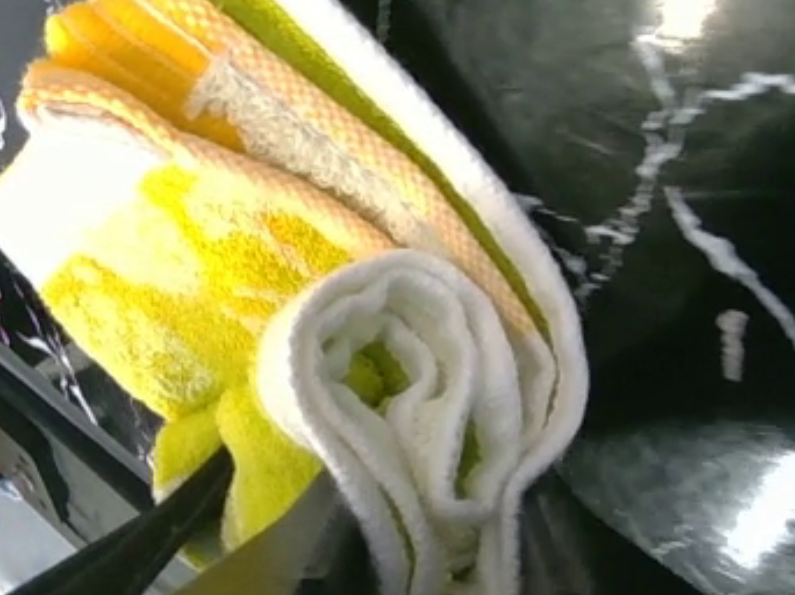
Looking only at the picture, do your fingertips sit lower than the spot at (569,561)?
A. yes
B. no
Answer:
B
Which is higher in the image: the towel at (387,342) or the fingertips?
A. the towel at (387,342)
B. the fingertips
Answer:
A
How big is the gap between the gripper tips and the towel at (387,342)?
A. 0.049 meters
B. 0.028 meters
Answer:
B
